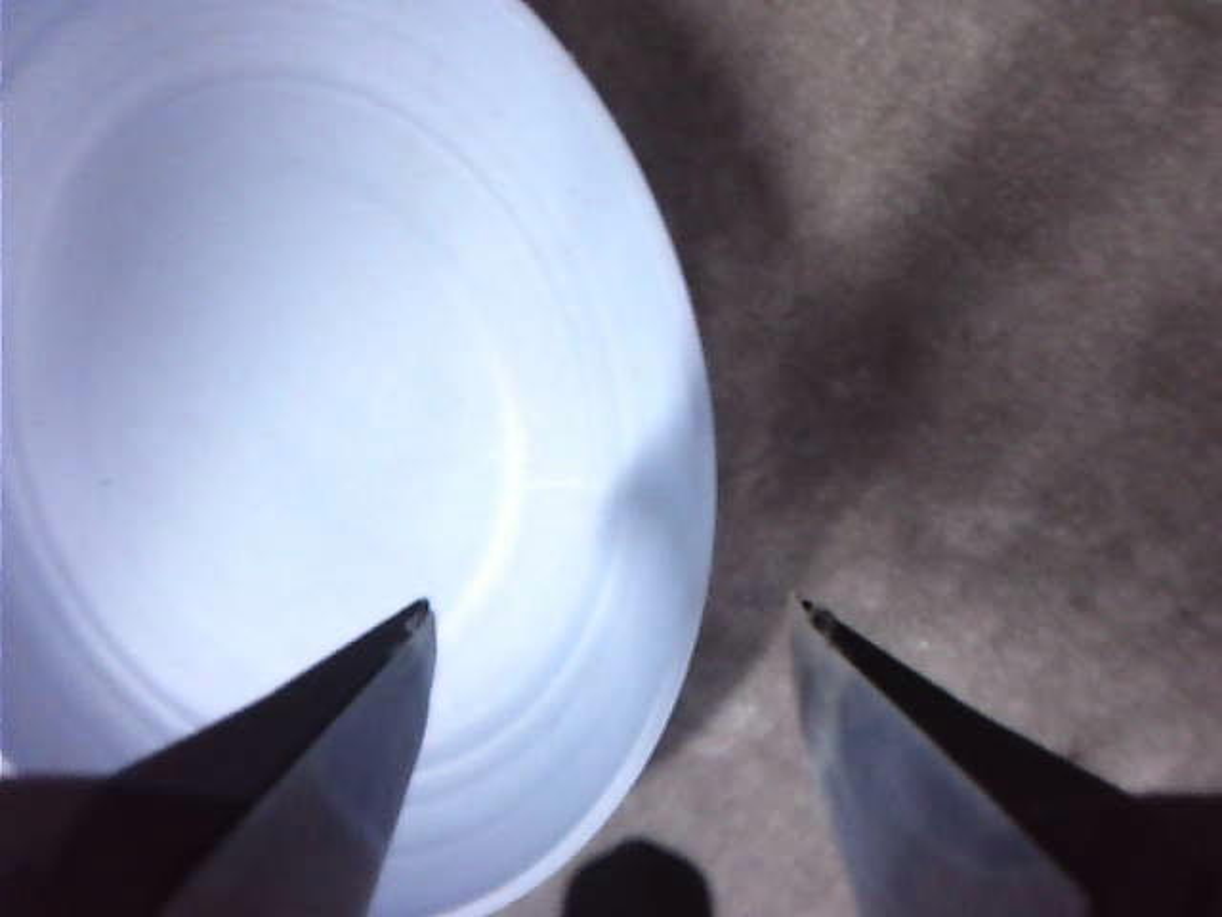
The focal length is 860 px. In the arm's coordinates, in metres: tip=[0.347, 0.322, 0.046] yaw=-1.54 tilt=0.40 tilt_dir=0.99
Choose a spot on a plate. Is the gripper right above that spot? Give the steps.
Plate: at (354, 344)
Going straight down, the gripper lands at: (645, 602)
Gap right in the picture ≈ -0.066 m
Gap up in the picture ≈ 0.041 m
Picture right, in the arm's axes = (cos(yaw), sin(yaw)) = (cos(-1.54), sin(-1.54)) = (0.031, -1.000)
Picture up, in the arm's axes = (-sin(yaw), cos(yaw)) = (1.000, 0.031)
Move = gap right * picture right + gap up * picture up = -0.066 * (0.031, -1.000) + 0.041 * (1.000, 0.031) = (0.039, 0.067) m
Target = tip + move = (0.347, 0.322) + (0.039, 0.067) = (0.386, 0.389) m
Distance to move = sqrt(0.039^2 + 0.067^2) = 0.078 m
Lined up (within 0.02 m)? 0.078 >= 0.02, so no
